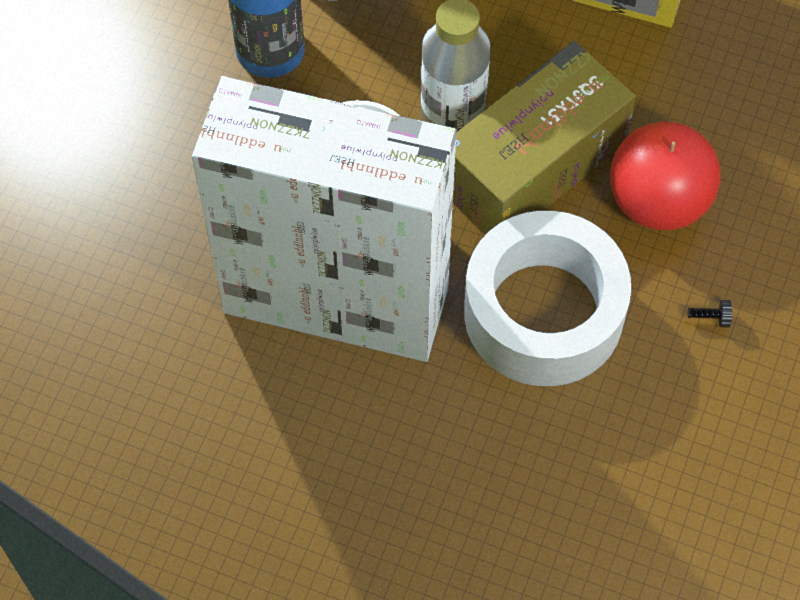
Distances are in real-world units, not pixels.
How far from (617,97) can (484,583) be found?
0.356 m

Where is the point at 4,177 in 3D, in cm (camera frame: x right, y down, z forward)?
(-29.1, -9.0, 135.3)

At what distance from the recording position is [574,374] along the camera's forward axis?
1.270 m

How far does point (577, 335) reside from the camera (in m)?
1.245

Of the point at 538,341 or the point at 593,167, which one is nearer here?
the point at 538,341

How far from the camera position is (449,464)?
125.6 centimetres

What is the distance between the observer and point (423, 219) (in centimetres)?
110.1

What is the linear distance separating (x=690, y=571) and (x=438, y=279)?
0.841 ft

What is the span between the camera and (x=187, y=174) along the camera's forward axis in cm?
135.4

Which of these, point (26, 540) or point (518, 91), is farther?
point (518, 91)

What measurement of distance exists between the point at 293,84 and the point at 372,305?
9.41 inches

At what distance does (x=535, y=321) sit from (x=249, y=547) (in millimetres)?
258

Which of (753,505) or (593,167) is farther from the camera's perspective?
(593,167)

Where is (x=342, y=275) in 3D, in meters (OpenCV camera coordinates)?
(-0.037, -0.016, 1.199)

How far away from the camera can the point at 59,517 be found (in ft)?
4.066

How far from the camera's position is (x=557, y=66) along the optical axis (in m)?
1.315

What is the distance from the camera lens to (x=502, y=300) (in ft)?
4.297
